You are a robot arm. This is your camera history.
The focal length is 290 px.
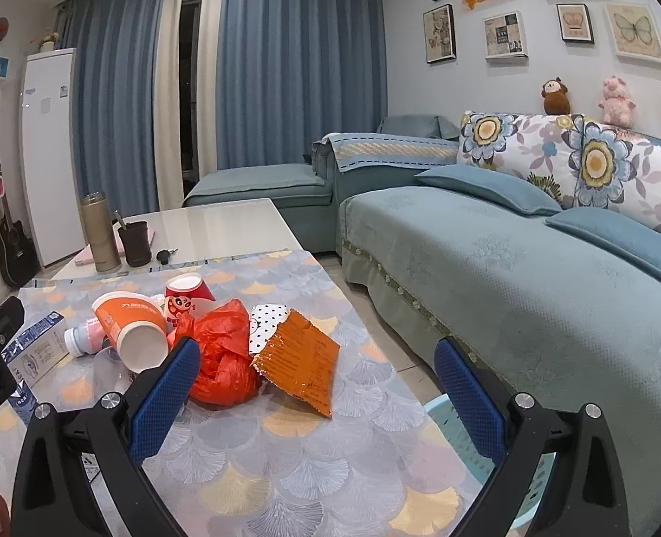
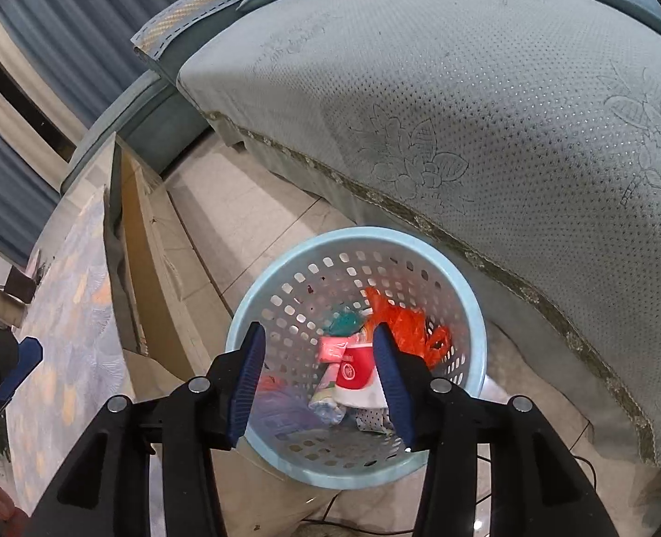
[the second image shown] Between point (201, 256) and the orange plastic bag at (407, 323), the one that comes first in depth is the orange plastic bag at (407, 323).
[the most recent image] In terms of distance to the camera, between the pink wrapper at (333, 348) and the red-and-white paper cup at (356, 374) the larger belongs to the pink wrapper.
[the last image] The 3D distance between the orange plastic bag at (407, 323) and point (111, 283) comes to 33.1 cm.
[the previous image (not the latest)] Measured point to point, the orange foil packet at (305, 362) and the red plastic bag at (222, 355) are 8.2 cm apart.
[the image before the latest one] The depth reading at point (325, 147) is 131.1 cm.
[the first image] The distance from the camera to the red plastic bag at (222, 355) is 25.6 cm.
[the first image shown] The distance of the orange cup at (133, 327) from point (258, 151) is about 222.7 cm.
